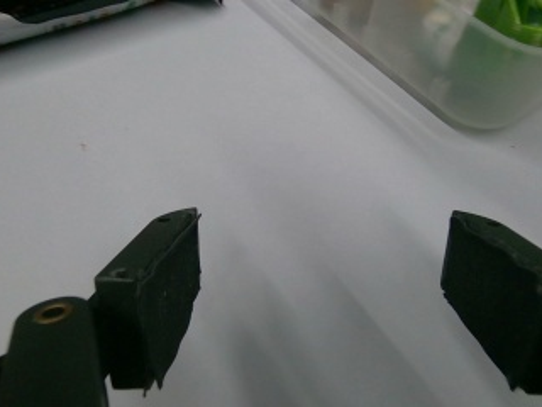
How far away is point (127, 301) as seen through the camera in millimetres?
63

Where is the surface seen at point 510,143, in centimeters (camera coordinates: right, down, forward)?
(11.9, -3.0, 17.7)

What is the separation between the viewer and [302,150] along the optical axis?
0.552 ft

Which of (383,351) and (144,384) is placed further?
(383,351)

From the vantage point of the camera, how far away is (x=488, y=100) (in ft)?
0.525

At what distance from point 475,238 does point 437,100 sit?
0.389 ft

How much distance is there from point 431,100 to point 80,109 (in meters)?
0.172

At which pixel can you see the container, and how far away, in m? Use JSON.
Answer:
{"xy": [471, 87], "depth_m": 0.160}

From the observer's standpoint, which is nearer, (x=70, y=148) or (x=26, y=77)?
(x=70, y=148)

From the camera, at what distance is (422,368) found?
11.7cm

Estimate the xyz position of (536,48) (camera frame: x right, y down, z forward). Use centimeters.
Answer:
(9.9, -5.8, 13.2)

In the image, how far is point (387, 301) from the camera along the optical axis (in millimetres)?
129

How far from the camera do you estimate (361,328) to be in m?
0.124

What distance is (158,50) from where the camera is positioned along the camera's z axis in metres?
0.206

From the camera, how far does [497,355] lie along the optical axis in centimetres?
7.5

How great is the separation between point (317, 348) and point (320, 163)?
79mm

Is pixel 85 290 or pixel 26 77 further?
pixel 26 77

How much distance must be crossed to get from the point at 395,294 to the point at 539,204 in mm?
84
